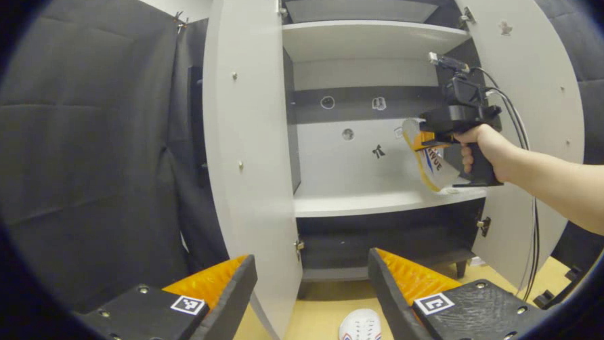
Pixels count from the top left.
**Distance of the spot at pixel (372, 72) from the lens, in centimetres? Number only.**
63.3

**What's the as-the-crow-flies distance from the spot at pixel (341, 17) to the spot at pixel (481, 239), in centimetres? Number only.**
93.2

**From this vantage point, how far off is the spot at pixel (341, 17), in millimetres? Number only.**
591

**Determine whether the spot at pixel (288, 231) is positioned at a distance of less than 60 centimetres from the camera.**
Yes.

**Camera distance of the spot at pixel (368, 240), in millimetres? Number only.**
646

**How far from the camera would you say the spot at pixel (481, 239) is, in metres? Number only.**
0.396

